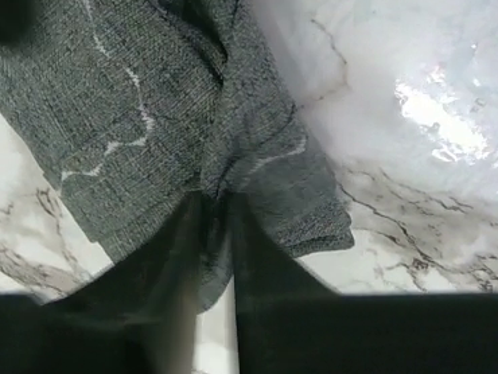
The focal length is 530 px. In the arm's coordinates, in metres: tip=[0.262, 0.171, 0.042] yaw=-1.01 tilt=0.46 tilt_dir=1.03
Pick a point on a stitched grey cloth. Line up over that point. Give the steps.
Stitched grey cloth: at (146, 97)
Where the gripper would land: (216, 204)
Error right in the picture ≈ -0.020 m
Error up in the picture ≈ 0.029 m
Picture right, in the arm's axes = (cos(yaw), sin(yaw)) = (cos(-1.01), sin(-1.01)) = (0.532, -0.847)
Picture up, in the arm's axes = (-sin(yaw), cos(yaw)) = (0.847, 0.532)
Move = error right × picture right + error up × picture up = -0.020 × (0.532, -0.847) + 0.029 × (0.847, 0.532) = (0.014, 0.032) m
New position = tip + move = (0.262, 0.171) + (0.014, 0.032) = (0.276, 0.203) m
Length of the move = √(0.014² + 0.032²) = 0.035 m
Lined up before the move (within 0.02 m)? 0.035 ≥ 0.02, so no
